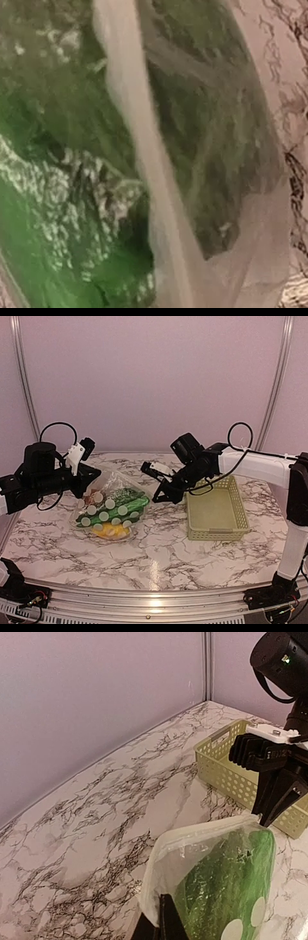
camera-to-surface at x=258, y=255 minus camera-to-surface at x=24, y=197 in centimetres?

about 13.3cm

Please estimate how far the surface at x=258, y=255 lies from the surface at x=40, y=187. Report lengths in centimetres.

about 16.5cm

how far away is the surface at x=49, y=203 from the camera in this shot
Report lengths in centimetres.

about 8.8cm

